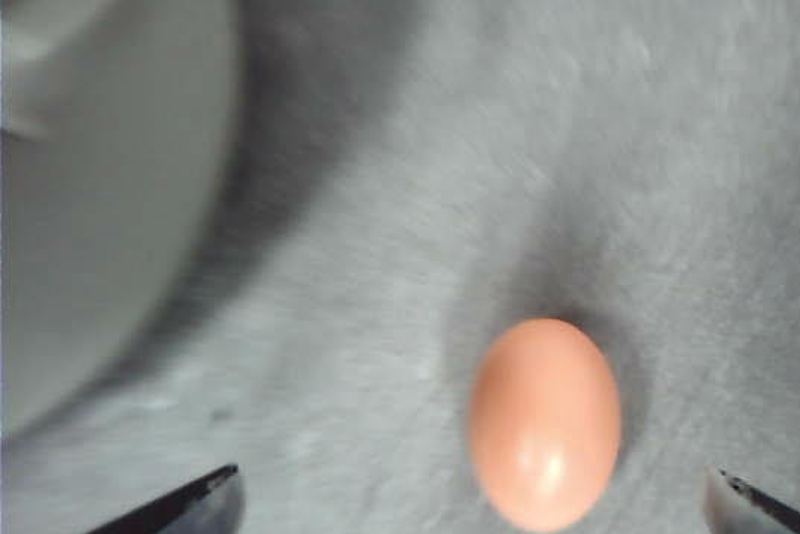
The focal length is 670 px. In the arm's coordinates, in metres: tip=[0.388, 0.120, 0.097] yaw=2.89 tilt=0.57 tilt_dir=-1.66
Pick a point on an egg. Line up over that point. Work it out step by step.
Egg: at (544, 422)
Where the gripper would land: (504, 484)
Offset right in the picture ~ 0.010 m
Offset up in the picture ~ 0.016 m
Picture right, in the arm's axes = (cos(yaw), sin(yaw)) = (cos(2.89), sin(2.89)) = (-0.969, 0.249)
Picture up, in the arm's axes = (-sin(yaw), cos(yaw)) = (-0.249, -0.969)
Move = offset right * picture right + offset up * picture up = 0.010 * (-0.969, 0.249) + 0.016 * (-0.249, -0.969) = (-0.014, -0.013) m
Goal = tip + move = (0.388, 0.120) + (-0.014, -0.013) = (0.374, 0.107) m
Length of the move = sqrt((-0.014)**2 + (-0.013)**2) = 0.019 m
Lined up before moving (within 0.02 m)? 0.019 < 0.02, so yes
